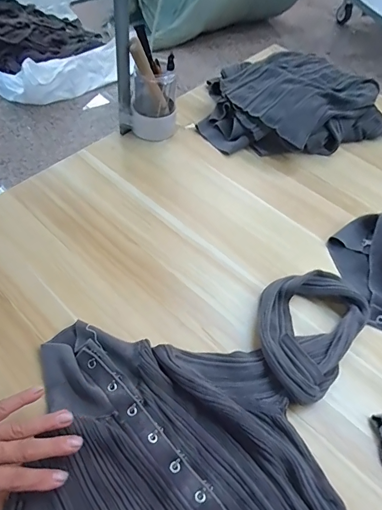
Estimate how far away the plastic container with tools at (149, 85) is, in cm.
63.6
